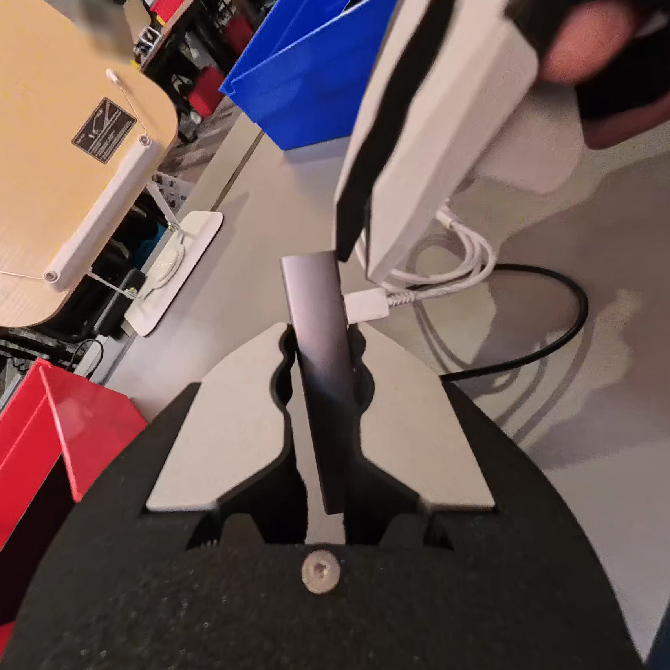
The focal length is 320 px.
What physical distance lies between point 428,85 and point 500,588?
114mm

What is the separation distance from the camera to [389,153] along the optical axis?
5.06 inches

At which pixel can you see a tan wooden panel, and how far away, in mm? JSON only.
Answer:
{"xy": [31, 138], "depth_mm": 359}

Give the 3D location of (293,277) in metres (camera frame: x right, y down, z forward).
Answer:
(-0.016, -0.021, 0.120)

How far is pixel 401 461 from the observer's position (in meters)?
0.07

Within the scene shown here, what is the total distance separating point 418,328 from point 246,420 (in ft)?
0.52

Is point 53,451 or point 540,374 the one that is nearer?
point 540,374

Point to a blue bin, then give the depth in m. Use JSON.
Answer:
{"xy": [317, 76], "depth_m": 0.322}

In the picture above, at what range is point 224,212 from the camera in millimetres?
503

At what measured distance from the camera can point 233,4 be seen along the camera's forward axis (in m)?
4.50

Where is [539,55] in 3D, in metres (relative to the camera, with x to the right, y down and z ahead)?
(0.047, -0.065, 0.079)

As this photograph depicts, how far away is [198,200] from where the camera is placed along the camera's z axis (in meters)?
0.61

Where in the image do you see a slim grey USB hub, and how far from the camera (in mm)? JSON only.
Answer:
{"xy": [317, 301], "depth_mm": 121}

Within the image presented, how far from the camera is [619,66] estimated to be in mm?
99

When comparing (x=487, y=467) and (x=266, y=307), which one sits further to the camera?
(x=266, y=307)

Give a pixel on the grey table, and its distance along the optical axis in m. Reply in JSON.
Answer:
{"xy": [602, 443], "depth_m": 0.138}

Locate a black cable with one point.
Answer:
(557, 347)

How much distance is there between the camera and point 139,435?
74 mm

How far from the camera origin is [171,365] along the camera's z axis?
1.264 ft

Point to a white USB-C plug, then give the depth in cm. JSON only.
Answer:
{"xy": [366, 307], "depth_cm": 12.5}

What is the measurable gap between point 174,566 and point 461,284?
0.645 feet

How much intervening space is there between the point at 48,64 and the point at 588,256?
565 mm

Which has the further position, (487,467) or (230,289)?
(230,289)
